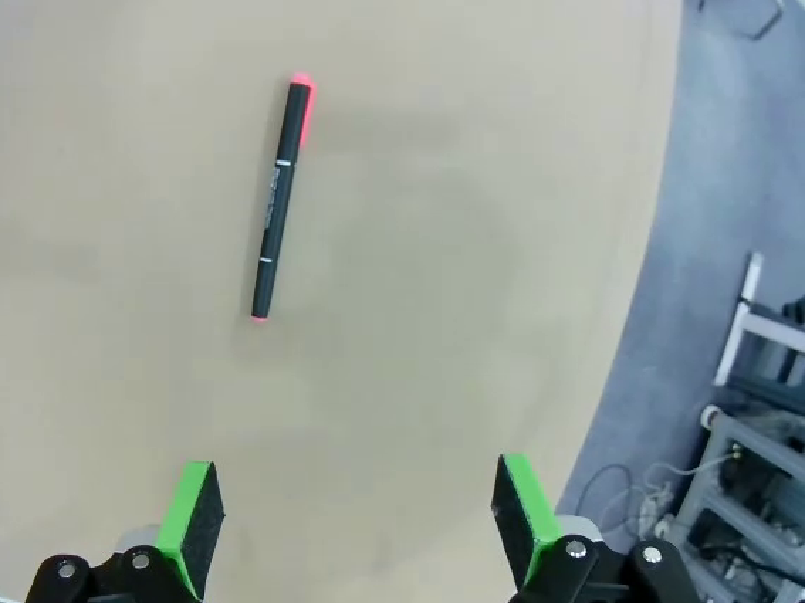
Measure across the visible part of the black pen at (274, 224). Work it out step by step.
Physical span ≈ 13.7 cm
Edge pixels: (255, 321), (305, 74)
Span in the image = √((305 − 255)² + (321 − 74)²) = 252 px
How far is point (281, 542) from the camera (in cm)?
33.4
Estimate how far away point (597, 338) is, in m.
0.338
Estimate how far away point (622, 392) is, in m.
1.503
